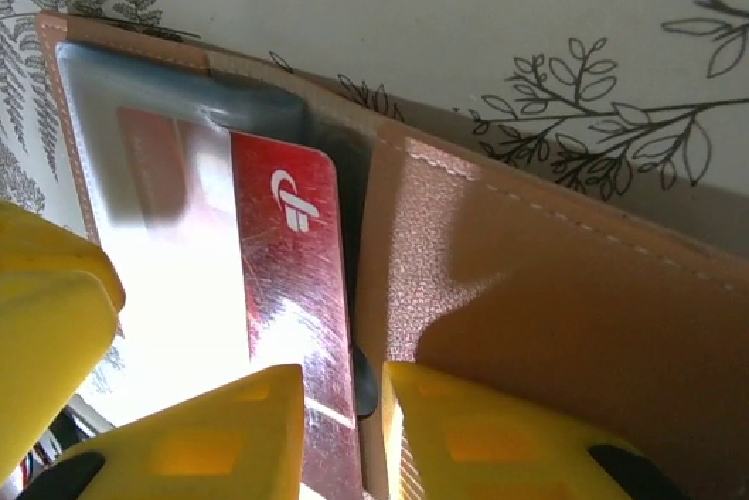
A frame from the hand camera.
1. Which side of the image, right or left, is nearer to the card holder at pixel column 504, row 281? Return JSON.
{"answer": "right"}
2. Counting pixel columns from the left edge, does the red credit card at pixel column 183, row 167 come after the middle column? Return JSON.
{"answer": "no"}
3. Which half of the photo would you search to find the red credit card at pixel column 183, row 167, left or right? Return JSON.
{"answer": "left"}
